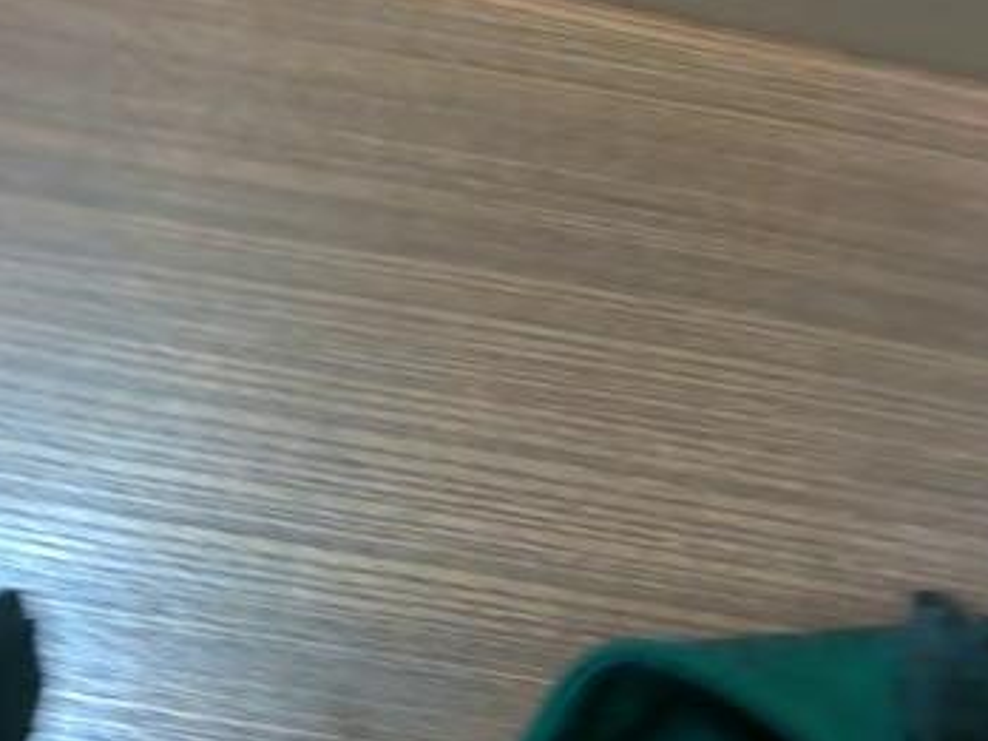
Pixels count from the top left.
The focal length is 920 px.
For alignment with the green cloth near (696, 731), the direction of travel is right.
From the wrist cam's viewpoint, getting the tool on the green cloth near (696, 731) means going down.
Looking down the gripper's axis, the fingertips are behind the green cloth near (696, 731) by 2 inches.
